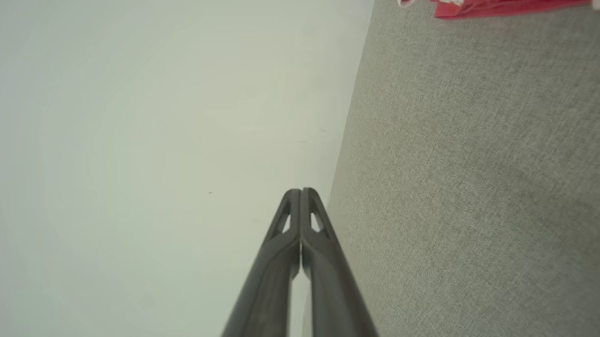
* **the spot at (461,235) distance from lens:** 17.2 centimeters
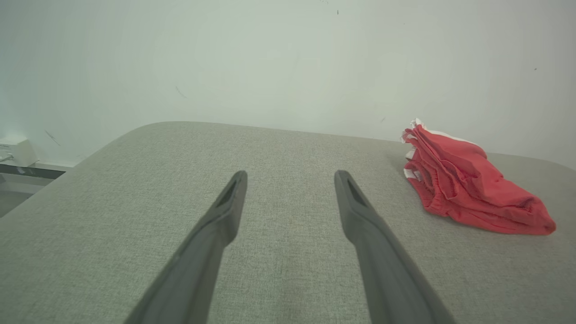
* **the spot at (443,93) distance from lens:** 59.8 centimeters
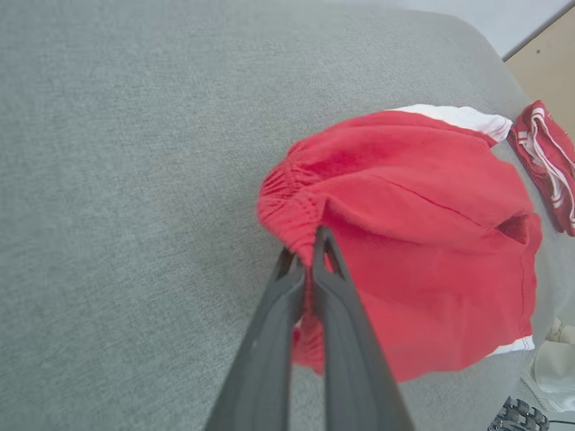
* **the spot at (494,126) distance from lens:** 33.4 centimeters
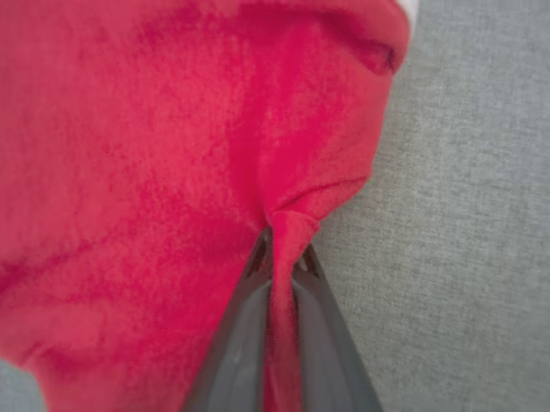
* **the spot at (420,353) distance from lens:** 9.0 centimeters
